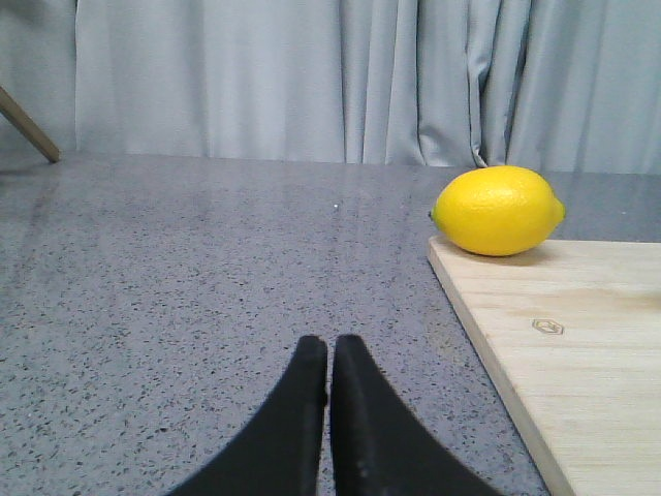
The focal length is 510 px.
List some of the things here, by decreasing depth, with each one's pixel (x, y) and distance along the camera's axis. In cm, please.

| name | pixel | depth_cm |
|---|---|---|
| grey curtain | [563, 85] | 71.9 |
| yellow lemon | [498, 210] | 35.2 |
| wooden cutting board | [567, 334] | 28.8 |

